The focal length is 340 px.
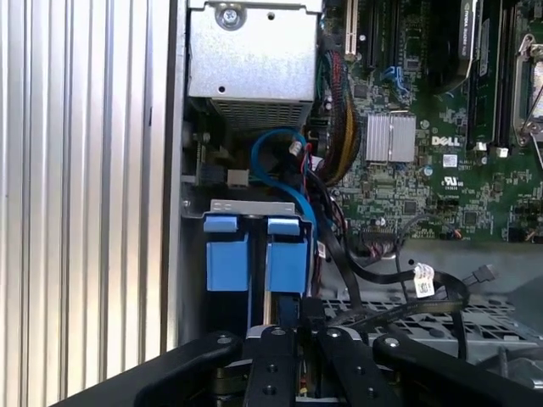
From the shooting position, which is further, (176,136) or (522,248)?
(522,248)

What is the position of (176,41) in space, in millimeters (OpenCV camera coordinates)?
(-46, -79, 159)

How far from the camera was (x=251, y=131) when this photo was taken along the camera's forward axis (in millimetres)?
239

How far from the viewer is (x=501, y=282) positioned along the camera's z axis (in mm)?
325

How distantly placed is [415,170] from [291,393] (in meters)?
0.28

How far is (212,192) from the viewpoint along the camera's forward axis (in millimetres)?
202

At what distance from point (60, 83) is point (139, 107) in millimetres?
82

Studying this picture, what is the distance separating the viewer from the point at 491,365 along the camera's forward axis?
214 mm

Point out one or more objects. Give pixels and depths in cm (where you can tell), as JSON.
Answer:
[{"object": "black connector", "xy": [310, 309], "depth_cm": 14.6}, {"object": "blue cable", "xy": [255, 161]}]

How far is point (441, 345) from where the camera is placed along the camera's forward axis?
0.24m

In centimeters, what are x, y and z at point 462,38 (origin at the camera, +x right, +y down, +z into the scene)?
(13.7, -12.1, 23.8)

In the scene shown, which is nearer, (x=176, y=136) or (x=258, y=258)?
(x=176, y=136)

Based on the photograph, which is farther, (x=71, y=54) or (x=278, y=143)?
(x=71, y=54)

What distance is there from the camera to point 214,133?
201mm

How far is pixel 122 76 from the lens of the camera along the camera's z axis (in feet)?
1.10

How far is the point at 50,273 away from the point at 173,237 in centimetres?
25.7

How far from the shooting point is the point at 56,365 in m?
0.34

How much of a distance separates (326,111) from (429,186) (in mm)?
119
